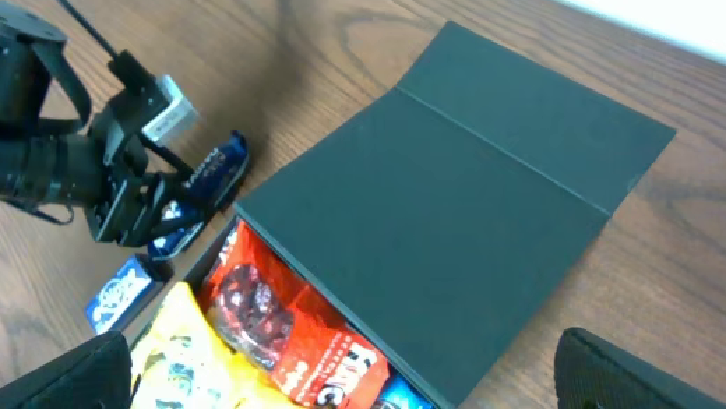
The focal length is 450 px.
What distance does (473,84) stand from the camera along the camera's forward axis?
0.388 meters

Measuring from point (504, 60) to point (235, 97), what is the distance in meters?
0.263

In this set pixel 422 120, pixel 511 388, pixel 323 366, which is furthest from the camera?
pixel 422 120

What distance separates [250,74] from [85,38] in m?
0.277

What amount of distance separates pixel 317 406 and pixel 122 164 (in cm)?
22.7

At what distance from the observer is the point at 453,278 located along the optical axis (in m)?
0.302

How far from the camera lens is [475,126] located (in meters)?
0.378

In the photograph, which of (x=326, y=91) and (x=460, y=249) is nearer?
(x=460, y=249)

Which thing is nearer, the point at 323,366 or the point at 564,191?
the point at 323,366

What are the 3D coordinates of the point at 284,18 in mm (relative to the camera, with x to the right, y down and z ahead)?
(-84, -196, 471)

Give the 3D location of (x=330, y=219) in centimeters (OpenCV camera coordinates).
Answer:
(-2.4, 1.1, 32.6)

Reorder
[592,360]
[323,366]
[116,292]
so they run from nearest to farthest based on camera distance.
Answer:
[592,360], [323,366], [116,292]

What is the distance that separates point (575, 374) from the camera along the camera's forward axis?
90mm

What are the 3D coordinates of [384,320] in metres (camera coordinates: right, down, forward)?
(0.013, 0.073, 0.288)

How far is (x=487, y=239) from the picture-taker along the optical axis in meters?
0.319

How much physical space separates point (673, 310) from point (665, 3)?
0.234 meters

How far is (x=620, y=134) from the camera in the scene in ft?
1.127

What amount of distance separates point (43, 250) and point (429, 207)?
0.440m

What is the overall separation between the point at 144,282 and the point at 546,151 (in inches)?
14.41

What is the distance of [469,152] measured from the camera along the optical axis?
366 mm

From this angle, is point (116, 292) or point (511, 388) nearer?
point (511, 388)

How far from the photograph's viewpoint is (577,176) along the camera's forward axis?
1.131ft

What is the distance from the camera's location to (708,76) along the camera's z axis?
1.107ft
